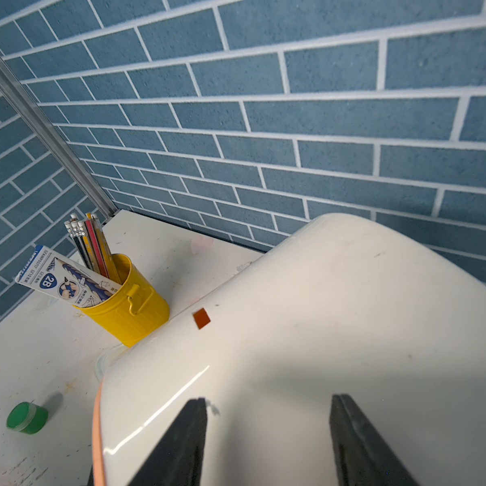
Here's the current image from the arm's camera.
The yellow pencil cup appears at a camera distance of 39.4 cm.
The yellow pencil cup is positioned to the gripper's left.
